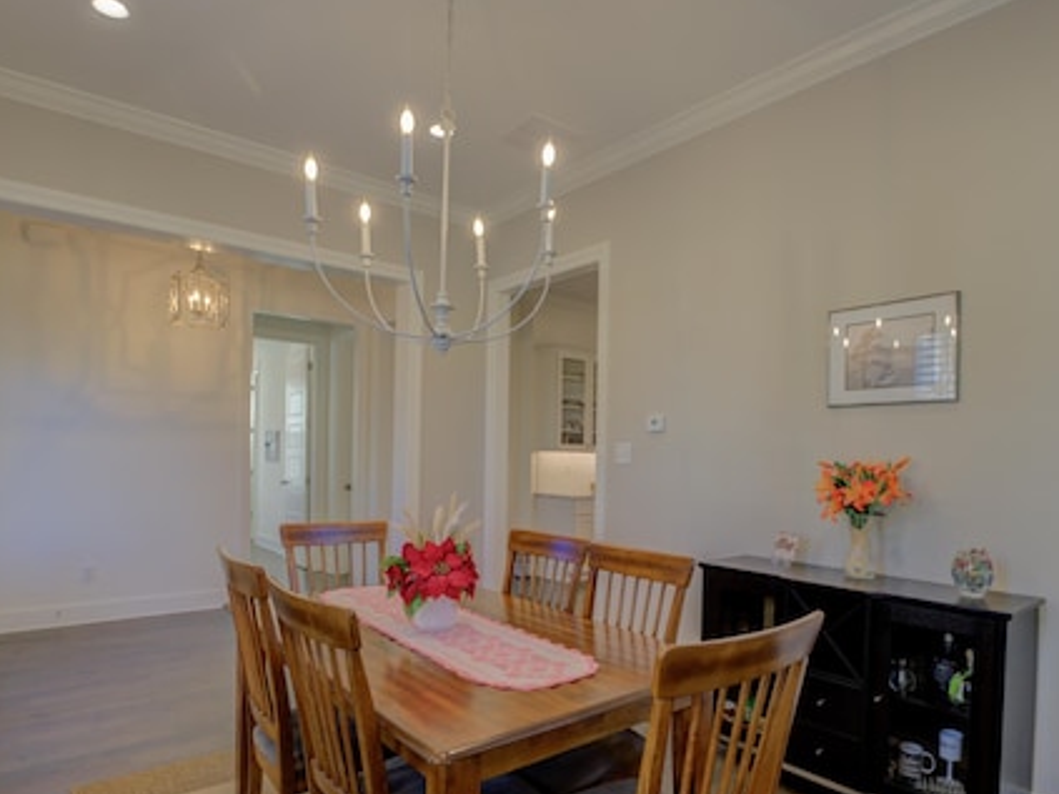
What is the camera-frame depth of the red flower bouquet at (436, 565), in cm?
191.7
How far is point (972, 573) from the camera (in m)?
2.242
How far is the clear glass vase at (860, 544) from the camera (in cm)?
255.1
